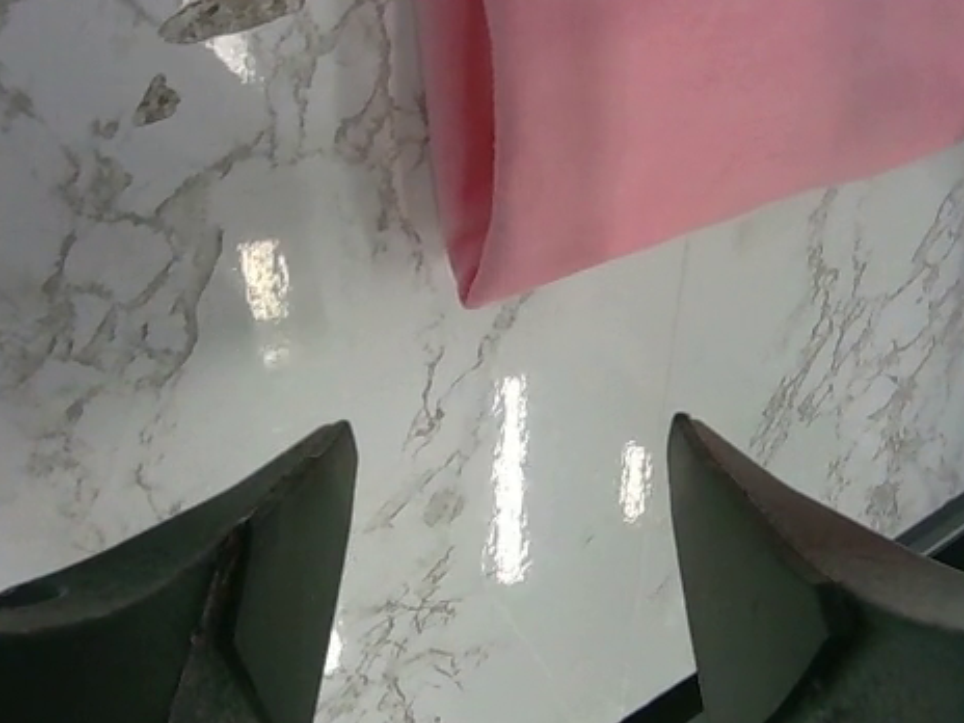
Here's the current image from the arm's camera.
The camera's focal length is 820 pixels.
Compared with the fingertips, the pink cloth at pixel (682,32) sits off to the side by 3.2 cm right.
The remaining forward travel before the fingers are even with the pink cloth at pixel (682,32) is 5.8 cm.
